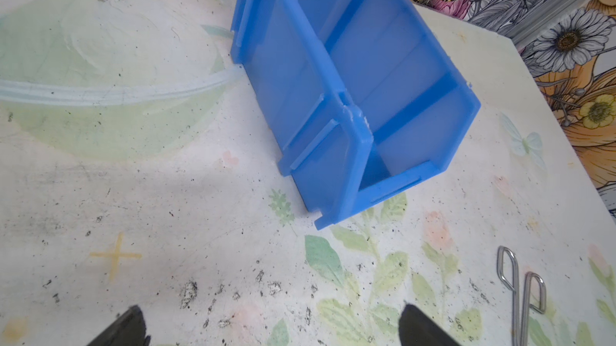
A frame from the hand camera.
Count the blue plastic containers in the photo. One container
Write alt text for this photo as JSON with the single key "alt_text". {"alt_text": "A blue plastic bin on a worn white surface printed with faded leaves and flowers, with looped metal wire at the lower right."}
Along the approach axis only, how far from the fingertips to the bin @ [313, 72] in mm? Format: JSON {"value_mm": 129}
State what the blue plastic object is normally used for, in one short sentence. It is normally used for holding and sorting small items.
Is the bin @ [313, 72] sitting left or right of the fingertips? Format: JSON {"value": "right"}
